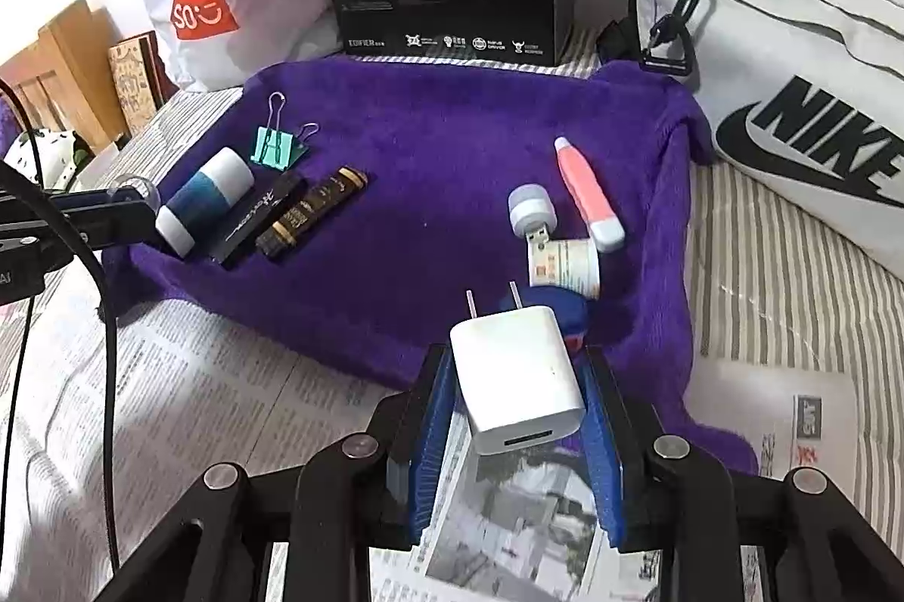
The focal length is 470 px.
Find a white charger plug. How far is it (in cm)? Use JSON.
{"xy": [516, 375], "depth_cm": 10.5}
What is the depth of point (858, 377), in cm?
18.6
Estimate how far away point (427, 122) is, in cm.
32.1
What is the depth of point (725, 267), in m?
0.238
